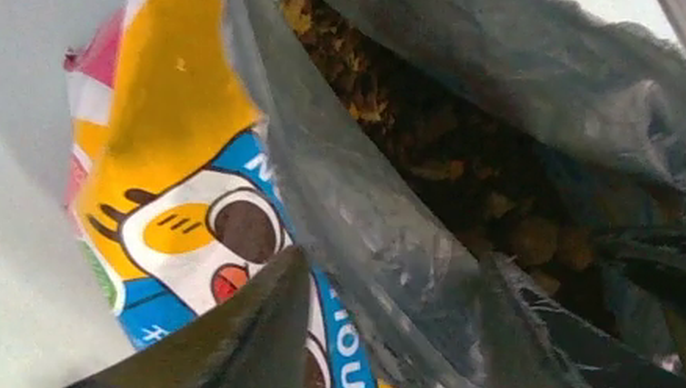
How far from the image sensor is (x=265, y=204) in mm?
187

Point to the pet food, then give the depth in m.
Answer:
[469, 163], 0.275 m

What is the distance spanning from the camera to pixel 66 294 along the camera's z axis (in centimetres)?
34.5

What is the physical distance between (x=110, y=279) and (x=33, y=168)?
0.15 meters

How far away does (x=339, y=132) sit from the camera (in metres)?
0.15

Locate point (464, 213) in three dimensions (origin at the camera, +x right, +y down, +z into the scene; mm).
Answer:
(51, 8, 276)

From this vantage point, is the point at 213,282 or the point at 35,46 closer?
the point at 213,282

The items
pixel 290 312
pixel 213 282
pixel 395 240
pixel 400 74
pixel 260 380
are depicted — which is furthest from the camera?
pixel 400 74

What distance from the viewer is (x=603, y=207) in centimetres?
26.9

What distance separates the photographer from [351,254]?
15.2 centimetres

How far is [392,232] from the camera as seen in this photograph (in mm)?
150

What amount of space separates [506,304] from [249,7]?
8.1 centimetres

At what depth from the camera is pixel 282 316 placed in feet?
0.35

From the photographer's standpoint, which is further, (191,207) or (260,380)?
(191,207)

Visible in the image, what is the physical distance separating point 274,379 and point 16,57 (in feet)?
1.05

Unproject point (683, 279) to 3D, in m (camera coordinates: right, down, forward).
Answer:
(0.071, 0.018, 0.134)

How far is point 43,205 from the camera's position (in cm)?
34.5

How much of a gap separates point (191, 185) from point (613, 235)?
112 millimetres
